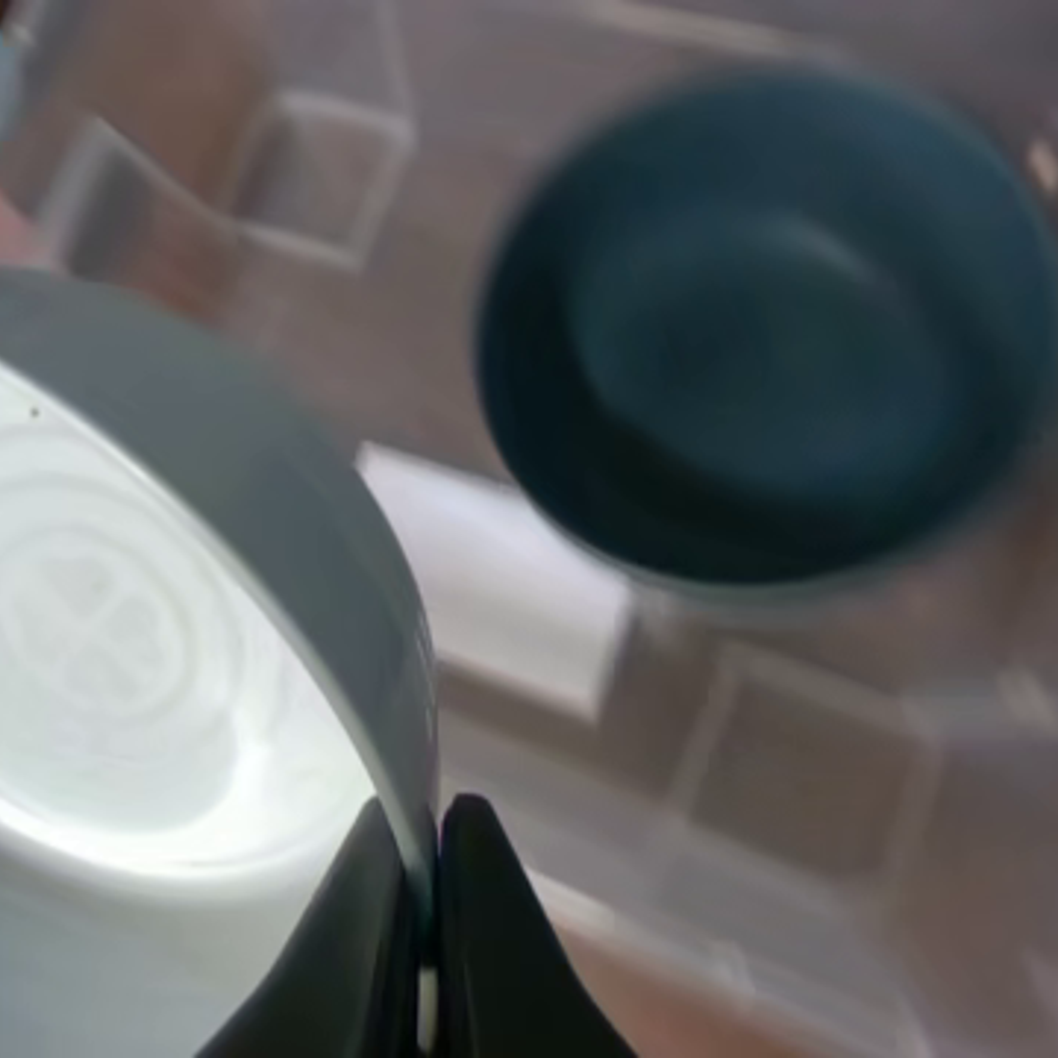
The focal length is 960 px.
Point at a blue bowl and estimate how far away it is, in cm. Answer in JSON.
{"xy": [774, 318], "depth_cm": 32.0}
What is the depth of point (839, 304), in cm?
30.9
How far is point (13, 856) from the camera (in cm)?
14.2
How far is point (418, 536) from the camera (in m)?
0.394
